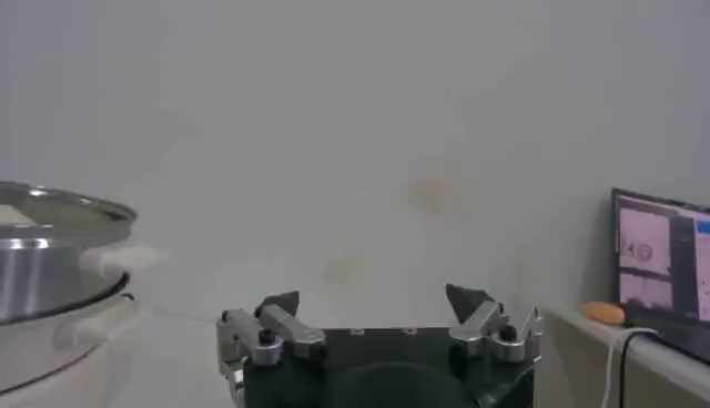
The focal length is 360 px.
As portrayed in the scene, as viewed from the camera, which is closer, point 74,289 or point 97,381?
point 74,289

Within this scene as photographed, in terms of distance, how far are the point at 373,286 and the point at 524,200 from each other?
34.0 cm

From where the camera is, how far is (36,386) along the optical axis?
288mm

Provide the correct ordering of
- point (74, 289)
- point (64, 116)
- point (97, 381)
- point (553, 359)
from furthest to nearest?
1. point (553, 359)
2. point (64, 116)
3. point (97, 381)
4. point (74, 289)

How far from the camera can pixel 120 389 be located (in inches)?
17.33

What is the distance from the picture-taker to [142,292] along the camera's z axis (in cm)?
66.9

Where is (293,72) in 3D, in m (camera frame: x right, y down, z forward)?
(-0.119, -0.252, 0.667)

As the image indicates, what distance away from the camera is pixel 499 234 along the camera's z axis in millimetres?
707

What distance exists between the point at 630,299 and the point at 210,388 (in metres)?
0.727

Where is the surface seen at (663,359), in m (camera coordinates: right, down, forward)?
(0.409, 0.201, 0.478)

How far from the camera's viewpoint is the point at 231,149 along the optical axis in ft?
2.191

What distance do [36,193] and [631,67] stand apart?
101.9 centimetres

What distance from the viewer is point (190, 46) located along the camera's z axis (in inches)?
25.80

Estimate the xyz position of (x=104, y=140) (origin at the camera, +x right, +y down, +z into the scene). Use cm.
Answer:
(-46.5, -12.7, 65.8)

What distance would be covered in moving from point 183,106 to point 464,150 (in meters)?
0.530

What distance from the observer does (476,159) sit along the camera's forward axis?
2.282 feet

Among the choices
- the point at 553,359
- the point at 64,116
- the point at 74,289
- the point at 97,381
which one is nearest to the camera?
the point at 74,289

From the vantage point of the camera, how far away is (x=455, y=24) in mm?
678

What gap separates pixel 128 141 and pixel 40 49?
0.221m

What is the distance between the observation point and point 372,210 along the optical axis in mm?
688

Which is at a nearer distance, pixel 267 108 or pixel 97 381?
pixel 97 381

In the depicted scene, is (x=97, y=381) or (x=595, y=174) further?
(x=595, y=174)

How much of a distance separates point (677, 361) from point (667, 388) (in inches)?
1.70
